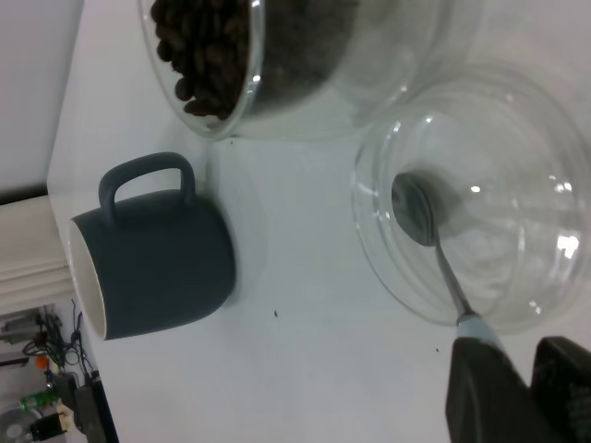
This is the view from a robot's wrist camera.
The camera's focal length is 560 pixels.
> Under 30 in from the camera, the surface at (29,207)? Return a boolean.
False
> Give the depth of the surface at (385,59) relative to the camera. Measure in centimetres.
21.0 cm.
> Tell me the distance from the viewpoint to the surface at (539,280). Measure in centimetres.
18.0 cm.
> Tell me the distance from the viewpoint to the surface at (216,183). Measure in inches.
14.6 in.
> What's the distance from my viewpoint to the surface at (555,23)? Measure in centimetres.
15.8 cm.
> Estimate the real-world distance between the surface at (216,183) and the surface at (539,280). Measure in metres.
0.235 m.
